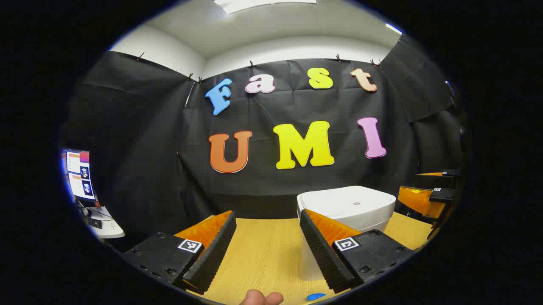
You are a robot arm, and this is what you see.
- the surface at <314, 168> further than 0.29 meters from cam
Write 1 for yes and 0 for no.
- 1
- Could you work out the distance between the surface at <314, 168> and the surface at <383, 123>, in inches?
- Around 23.1 inches
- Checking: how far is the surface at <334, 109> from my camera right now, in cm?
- Around 72.2 centimeters
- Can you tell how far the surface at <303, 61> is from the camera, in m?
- Around 0.812 meters
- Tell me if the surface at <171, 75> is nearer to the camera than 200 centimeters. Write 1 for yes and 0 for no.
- 1
